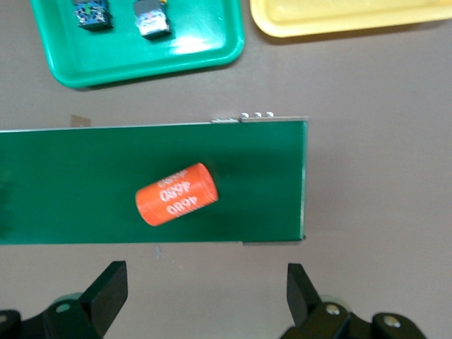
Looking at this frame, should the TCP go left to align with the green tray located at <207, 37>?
yes
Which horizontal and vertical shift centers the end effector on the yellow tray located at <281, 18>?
right: 8.1 cm, up: 23.2 cm
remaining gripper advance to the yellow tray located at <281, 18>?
~21.0 cm
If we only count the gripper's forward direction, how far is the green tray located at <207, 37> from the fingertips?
~21.7 cm
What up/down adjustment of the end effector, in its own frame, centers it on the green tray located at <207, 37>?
up: 21.1 cm
